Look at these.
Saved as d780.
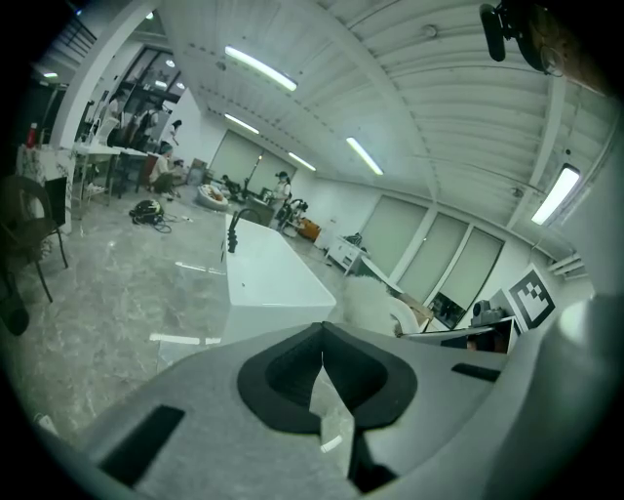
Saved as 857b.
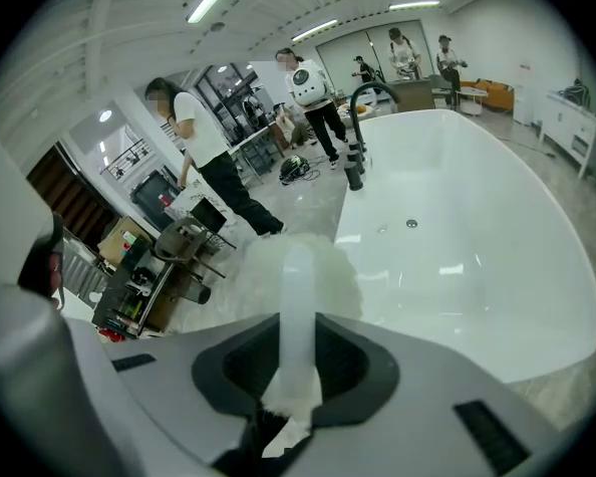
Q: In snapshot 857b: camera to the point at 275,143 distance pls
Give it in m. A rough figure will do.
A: 3.1
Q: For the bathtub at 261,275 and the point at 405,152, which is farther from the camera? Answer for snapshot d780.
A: point at 405,152
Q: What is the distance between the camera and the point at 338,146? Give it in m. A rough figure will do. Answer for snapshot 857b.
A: 2.3
